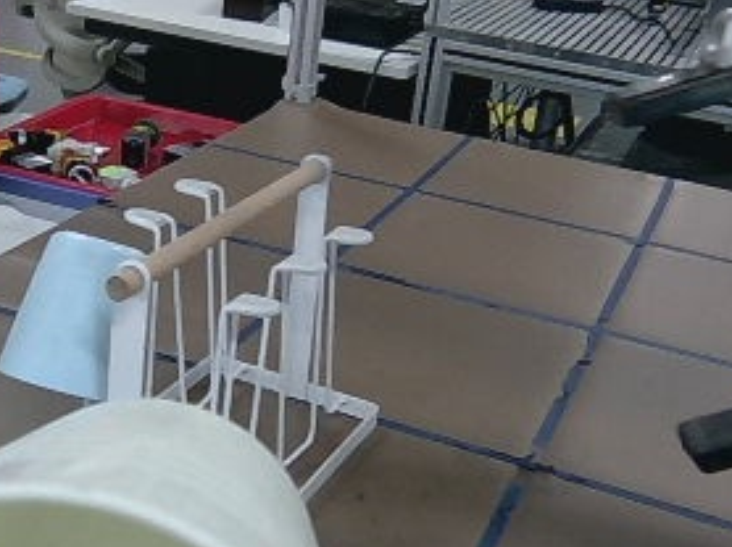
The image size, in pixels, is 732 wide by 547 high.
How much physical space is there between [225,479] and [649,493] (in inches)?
25.67

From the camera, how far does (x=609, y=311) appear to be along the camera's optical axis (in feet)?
3.414

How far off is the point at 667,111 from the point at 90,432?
18.0cm

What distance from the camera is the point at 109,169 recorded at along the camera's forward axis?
1.343 metres

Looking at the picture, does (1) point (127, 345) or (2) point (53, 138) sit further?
(2) point (53, 138)

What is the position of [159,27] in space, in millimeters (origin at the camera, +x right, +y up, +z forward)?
(-367, 438, 2146)

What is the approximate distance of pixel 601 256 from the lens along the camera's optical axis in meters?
1.154

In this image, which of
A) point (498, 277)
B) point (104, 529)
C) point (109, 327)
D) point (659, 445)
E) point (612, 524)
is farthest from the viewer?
point (498, 277)

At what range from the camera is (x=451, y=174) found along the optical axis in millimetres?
1325

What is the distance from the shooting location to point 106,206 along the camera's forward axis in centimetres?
112.4

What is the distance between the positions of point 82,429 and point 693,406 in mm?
777

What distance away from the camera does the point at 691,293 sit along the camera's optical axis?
1.098 metres

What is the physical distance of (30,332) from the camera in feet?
2.026

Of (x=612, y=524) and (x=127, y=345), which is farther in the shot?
(x=612, y=524)

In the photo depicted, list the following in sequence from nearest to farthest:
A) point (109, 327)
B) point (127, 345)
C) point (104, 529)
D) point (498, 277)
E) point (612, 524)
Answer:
1. point (104, 529)
2. point (127, 345)
3. point (109, 327)
4. point (612, 524)
5. point (498, 277)

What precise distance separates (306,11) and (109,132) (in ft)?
0.972

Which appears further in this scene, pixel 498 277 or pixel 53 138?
pixel 53 138

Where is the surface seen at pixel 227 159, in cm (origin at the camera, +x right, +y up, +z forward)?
(-14.7, 12.2, 128.5)

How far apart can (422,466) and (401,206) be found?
0.474 meters

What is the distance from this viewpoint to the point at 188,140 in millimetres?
1514

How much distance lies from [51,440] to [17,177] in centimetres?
117.5

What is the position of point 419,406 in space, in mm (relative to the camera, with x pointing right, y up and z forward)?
(37, -92, 851)

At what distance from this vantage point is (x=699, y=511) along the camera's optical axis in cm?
77.2
